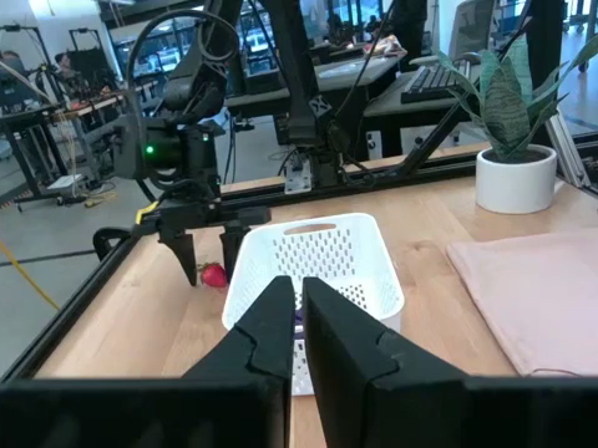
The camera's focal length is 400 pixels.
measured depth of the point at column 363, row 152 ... 110 cm
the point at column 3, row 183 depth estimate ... 447 cm
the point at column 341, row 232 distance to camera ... 49 cm
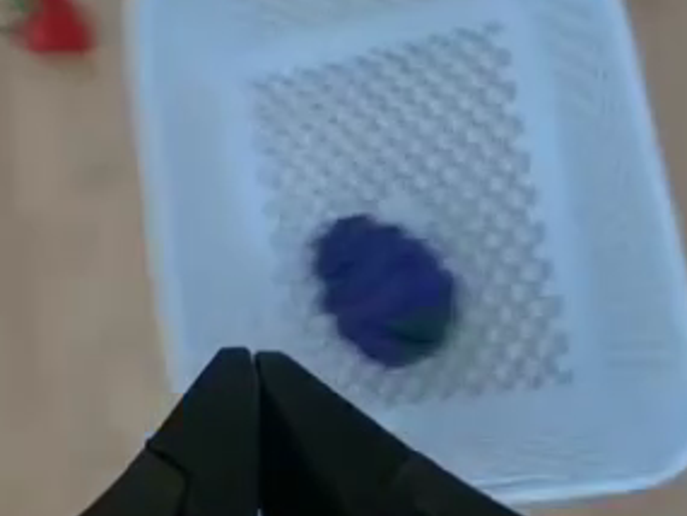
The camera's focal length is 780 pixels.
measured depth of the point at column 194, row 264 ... 27 cm
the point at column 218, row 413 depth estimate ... 8 cm
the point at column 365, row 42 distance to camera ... 34 cm
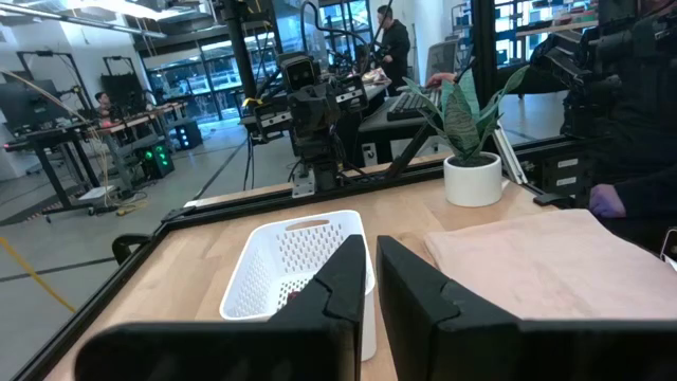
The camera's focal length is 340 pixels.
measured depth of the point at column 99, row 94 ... 374 cm
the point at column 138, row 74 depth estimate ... 447 cm
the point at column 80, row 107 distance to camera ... 368 cm
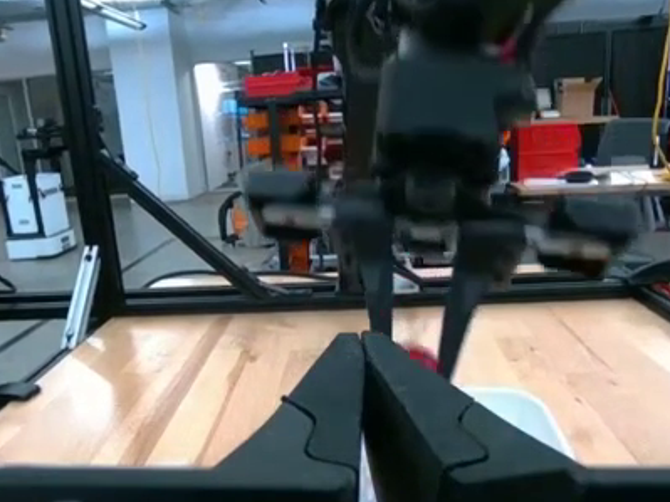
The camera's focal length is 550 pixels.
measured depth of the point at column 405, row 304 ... 75 cm
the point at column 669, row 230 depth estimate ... 371 cm
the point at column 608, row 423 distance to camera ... 46 cm
